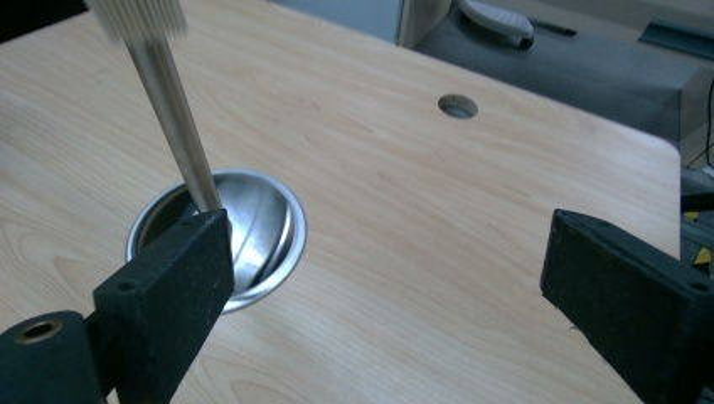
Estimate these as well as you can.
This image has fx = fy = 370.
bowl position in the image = (253, 231)
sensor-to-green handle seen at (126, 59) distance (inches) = no green handle in this image
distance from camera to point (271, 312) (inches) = 10.7
